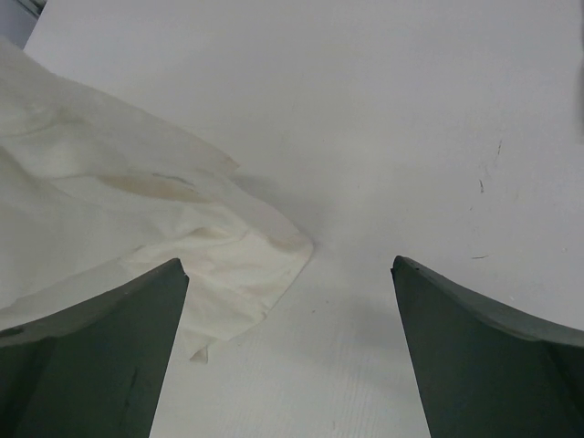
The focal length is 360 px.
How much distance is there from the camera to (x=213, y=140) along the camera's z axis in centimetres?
45.2

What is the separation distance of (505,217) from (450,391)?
0.272 meters

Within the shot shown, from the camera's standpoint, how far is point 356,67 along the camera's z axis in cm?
41.4

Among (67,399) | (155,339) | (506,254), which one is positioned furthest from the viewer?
(506,254)

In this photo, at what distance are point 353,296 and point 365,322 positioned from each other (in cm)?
2.7

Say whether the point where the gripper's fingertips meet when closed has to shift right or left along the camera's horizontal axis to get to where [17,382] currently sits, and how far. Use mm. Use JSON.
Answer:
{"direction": "left", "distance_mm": 44}

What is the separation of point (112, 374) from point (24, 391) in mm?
30

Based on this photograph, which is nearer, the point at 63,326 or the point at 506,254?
the point at 63,326

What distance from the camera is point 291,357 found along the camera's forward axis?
1.131 feet

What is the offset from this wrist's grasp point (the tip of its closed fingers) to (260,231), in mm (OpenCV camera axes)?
(-32, -10, 213)

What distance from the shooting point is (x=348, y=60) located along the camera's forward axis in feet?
1.379

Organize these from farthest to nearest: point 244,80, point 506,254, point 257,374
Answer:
1. point 244,80
2. point 257,374
3. point 506,254

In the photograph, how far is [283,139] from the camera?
1.375 ft

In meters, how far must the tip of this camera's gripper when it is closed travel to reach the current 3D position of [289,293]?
0.221

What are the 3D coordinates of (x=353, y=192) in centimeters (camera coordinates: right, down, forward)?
(6.3, -3.3, 37.2)

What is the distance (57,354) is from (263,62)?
0.460m

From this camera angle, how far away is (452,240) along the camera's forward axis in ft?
1.077

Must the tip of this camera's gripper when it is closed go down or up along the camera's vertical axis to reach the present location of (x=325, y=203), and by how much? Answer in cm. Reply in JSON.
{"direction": "up", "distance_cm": 3.9}

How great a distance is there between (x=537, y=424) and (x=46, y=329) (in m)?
0.101

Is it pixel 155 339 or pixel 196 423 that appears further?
pixel 196 423

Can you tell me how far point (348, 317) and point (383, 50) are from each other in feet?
0.989

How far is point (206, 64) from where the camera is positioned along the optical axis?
496 mm

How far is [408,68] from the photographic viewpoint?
391mm

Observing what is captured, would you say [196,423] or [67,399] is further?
[196,423]

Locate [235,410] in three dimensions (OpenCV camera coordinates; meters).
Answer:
(-0.056, 0.183, 0.347)

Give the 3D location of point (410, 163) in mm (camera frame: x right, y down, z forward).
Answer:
(119, -61, 361)

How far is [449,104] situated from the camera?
0.365 metres
